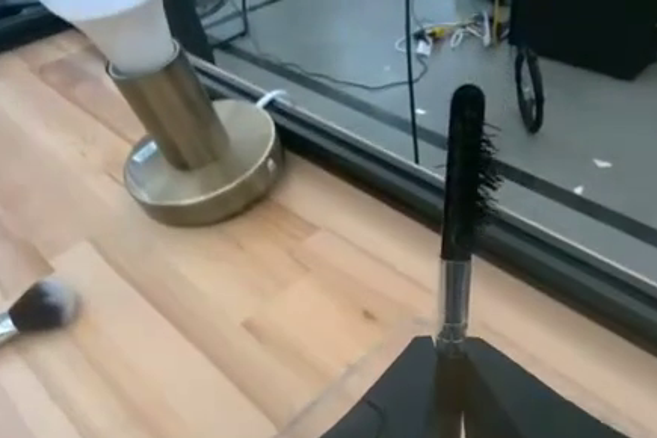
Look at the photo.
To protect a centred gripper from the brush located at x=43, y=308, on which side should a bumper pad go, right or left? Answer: left
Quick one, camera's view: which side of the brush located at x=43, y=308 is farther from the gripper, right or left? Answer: left
